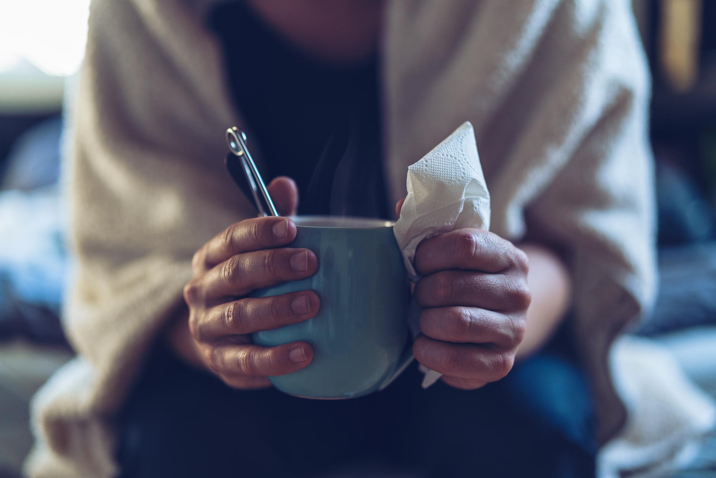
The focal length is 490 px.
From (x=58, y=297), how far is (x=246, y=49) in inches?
26.7

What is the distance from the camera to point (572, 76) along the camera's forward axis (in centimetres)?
47

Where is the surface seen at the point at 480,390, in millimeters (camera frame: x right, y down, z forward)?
(120, 148, 479)

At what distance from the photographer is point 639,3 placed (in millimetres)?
1539

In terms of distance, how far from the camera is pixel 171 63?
1.77ft

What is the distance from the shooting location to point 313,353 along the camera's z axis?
0.84 feet

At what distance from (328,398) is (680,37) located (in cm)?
175

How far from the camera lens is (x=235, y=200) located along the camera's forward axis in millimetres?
473

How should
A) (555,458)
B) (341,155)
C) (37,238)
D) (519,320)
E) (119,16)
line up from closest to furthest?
(519,320)
(341,155)
(555,458)
(119,16)
(37,238)

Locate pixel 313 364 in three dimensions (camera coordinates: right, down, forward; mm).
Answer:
(-24, 67, 260)

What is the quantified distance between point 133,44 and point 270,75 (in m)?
0.15

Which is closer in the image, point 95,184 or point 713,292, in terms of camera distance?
point 95,184

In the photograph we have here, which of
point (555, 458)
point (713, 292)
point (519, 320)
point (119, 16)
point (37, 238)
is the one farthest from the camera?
point (37, 238)

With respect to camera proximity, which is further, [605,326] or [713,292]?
[713,292]

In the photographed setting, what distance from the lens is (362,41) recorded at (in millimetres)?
597

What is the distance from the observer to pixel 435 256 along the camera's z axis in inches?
9.7

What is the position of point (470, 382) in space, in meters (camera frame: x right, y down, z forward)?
(0.06, 0.08, 0.28)

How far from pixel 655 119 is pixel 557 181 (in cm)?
133

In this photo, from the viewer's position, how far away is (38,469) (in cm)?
59

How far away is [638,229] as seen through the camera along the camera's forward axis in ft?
1.77

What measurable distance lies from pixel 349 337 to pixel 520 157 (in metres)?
0.31

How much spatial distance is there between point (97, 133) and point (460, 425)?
1.63 ft
